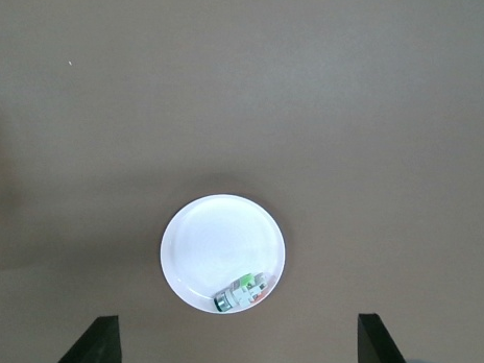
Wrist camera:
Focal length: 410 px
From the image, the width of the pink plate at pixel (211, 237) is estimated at 18.6 cm.
